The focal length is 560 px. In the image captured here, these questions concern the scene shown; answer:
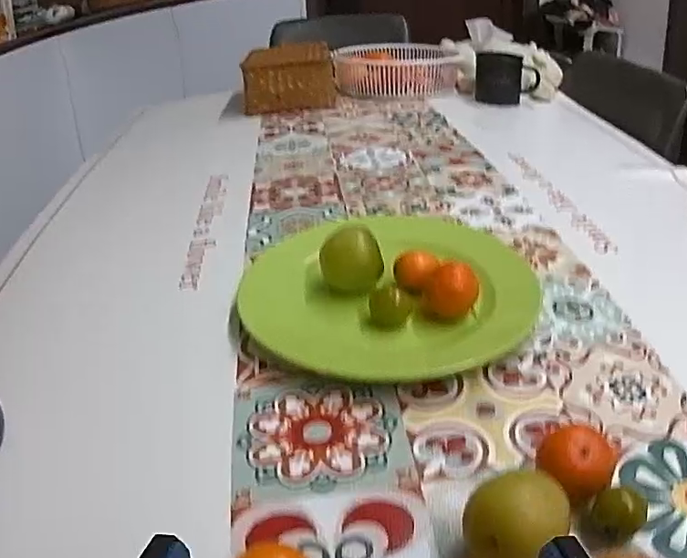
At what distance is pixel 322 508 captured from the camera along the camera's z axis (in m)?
0.264

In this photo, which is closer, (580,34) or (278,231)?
(278,231)

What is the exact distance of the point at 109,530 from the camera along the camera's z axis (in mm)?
256

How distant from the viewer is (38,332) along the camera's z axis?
0.429 metres

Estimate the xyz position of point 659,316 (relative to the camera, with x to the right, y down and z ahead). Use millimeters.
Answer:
(246, 20, 392)

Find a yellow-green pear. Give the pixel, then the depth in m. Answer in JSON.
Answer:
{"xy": [515, 517], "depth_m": 0.202}

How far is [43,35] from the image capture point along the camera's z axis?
1619 mm

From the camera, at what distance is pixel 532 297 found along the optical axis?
1.250 feet

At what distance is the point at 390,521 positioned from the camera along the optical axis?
254 mm

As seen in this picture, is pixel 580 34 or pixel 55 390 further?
pixel 580 34

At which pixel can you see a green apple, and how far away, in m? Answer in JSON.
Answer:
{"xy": [351, 259], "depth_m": 0.402}

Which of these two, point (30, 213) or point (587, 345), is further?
point (30, 213)

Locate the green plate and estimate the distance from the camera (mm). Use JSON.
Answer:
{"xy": [317, 344], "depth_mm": 361}

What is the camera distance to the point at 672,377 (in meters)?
0.331

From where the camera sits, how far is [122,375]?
0.369 m

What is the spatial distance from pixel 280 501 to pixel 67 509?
4.93 inches

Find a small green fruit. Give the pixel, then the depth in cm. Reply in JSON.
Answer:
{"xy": [392, 303], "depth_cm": 37.3}

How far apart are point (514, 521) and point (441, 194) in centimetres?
44.0

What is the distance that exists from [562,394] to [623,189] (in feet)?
1.334

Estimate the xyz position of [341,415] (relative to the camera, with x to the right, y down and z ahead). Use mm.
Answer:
(-1, 79, 321)

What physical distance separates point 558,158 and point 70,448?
0.669 m

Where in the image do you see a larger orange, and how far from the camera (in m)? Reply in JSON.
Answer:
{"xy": [576, 459], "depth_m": 0.240}
